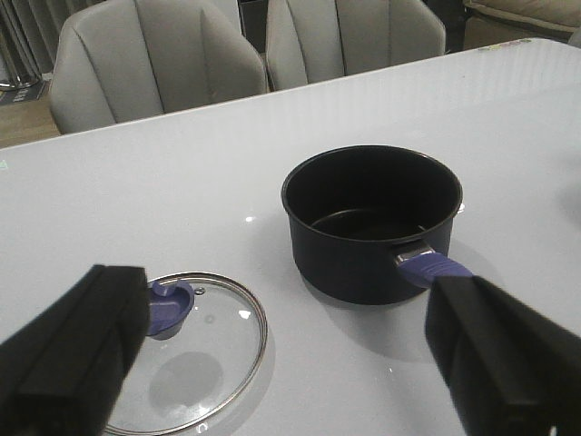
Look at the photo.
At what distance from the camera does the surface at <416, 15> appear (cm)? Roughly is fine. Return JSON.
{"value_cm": 114}
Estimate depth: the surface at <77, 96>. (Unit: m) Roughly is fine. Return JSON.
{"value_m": 0.96}
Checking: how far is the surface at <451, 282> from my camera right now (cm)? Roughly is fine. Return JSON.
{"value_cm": 10}
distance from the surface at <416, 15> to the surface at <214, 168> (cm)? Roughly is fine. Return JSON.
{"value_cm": 77}
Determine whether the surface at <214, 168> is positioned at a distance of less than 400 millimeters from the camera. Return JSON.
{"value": false}
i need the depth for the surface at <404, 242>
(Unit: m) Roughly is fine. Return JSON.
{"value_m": 0.36}
